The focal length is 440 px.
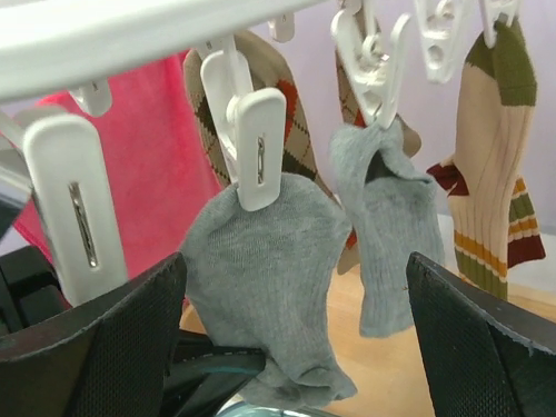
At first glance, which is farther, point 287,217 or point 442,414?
point 287,217

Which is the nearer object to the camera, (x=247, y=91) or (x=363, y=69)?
(x=247, y=91)

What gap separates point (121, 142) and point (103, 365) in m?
0.396

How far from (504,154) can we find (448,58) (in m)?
0.099

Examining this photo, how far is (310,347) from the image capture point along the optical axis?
8.23 inches

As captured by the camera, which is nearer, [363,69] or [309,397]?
[363,69]

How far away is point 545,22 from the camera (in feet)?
1.425

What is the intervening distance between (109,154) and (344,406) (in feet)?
1.245

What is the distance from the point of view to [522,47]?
25.0cm

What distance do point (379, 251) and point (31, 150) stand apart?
7.19 inches

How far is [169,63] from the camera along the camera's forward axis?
47.2cm

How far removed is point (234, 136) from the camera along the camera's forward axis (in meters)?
0.142

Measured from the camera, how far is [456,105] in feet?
1.824

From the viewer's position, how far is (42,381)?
0.225ft

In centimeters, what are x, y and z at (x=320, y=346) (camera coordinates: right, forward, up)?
(2.1, 21.2, -6.7)

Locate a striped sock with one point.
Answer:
[496,179]

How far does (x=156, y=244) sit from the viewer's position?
20.62 inches

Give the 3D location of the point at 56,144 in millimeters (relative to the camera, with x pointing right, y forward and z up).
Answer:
(-52, 105, 15)
